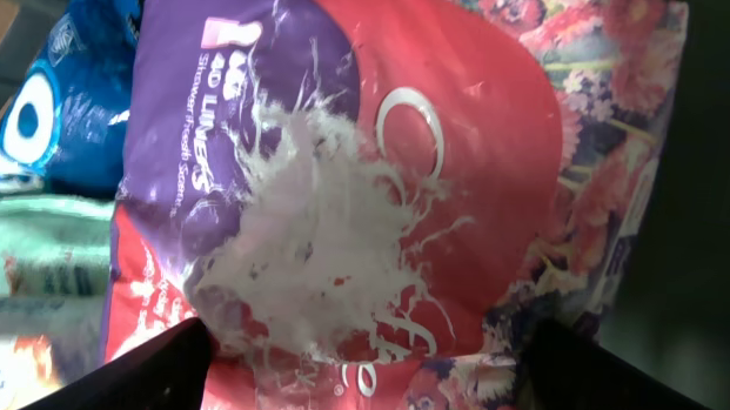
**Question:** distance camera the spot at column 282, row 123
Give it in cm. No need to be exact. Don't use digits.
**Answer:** eight centimetres

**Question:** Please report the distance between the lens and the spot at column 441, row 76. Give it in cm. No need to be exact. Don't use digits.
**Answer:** eight centimetres

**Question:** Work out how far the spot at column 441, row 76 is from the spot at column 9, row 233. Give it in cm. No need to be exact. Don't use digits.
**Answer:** sixteen centimetres

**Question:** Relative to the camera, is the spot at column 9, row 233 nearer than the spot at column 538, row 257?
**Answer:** no

